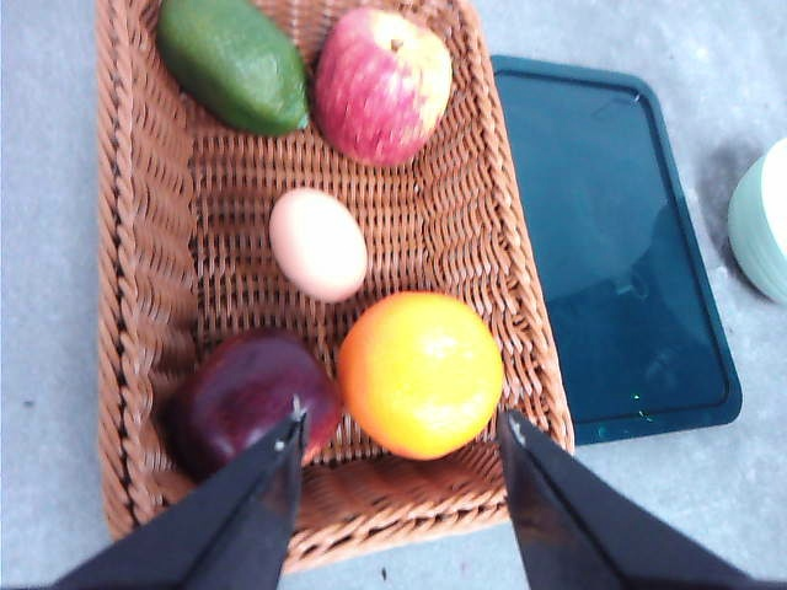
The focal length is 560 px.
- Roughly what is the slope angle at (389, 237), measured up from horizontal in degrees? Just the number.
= 2
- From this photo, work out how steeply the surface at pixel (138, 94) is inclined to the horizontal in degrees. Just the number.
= 71
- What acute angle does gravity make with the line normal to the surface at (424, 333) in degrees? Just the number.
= 13
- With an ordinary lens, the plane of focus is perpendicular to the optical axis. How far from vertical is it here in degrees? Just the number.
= 64
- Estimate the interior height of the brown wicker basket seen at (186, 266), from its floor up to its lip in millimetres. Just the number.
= 56
